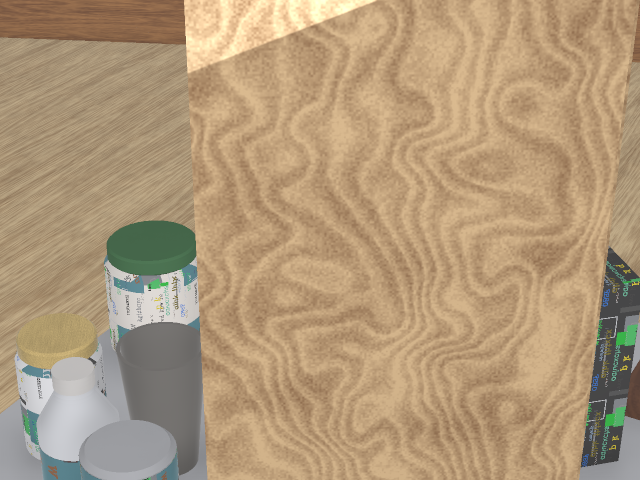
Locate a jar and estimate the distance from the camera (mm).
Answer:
(151, 276), 1113 mm

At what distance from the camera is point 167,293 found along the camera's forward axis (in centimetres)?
112.0

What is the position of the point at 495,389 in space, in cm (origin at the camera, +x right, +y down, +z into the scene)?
(11.3, 9.6, 81.7)

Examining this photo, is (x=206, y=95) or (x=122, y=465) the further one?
(x=122, y=465)

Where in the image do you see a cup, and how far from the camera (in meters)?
(165,387), 0.967 meters

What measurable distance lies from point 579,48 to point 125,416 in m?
0.56

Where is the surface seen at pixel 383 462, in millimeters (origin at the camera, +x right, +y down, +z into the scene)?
(42, 147, 837)

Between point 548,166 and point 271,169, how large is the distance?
16.3cm

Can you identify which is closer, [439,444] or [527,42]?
[527,42]

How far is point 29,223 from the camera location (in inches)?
114.34

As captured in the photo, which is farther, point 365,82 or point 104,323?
point 104,323

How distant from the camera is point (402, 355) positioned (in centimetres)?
79.8

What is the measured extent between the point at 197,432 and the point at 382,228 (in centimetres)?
33.6

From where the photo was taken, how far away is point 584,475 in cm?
102.3

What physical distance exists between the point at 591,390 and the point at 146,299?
1.288 feet

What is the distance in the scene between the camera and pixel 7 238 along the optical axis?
9.317 feet

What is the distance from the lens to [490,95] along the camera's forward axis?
71.9 centimetres

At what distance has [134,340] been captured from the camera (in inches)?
39.75

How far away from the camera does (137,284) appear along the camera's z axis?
1113 millimetres
